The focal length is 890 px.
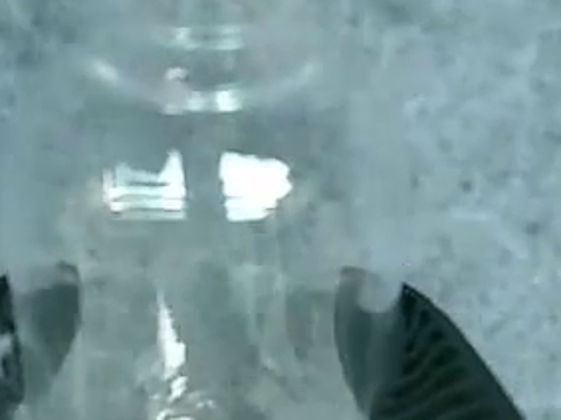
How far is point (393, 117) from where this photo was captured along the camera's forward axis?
0.366 feet

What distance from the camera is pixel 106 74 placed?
0.104m

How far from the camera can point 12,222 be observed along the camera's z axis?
0.117 m

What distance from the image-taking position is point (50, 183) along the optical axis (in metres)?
0.112

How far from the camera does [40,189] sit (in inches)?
4.44

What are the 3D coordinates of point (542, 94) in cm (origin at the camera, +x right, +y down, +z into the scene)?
(3.2, -1.4, 11.1)

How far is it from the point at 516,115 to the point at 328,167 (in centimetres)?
2.4

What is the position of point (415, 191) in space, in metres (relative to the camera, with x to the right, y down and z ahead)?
(0.017, -0.003, 0.117)

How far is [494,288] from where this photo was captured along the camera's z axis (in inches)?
5.02

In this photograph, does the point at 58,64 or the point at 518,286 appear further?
the point at 518,286

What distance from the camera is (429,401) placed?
101 millimetres

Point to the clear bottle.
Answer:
(191, 244)

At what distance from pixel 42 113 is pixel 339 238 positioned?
1.61 inches

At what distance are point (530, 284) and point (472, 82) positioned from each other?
0.032 metres

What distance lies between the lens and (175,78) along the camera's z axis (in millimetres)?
103
